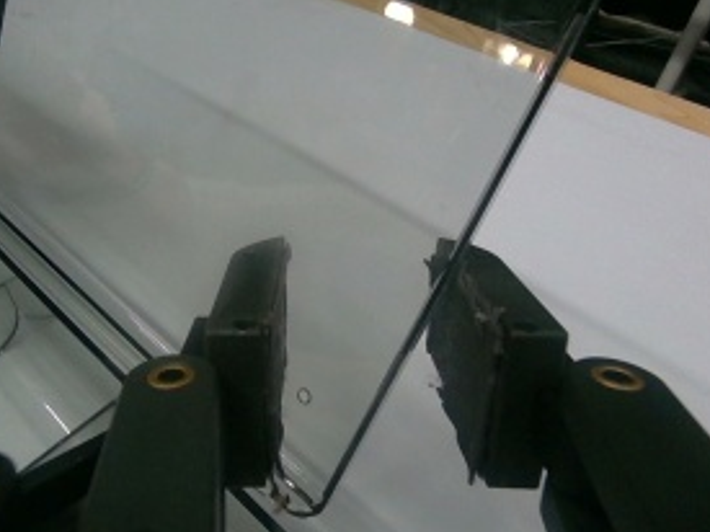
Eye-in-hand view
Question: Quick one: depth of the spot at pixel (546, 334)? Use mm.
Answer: 78 mm

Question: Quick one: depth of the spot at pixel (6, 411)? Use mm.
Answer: 157 mm

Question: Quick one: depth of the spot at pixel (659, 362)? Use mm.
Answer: 197 mm

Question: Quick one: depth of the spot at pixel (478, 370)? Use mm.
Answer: 84 mm

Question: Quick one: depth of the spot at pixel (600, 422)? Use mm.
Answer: 68 mm

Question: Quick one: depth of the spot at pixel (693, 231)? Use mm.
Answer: 248 mm

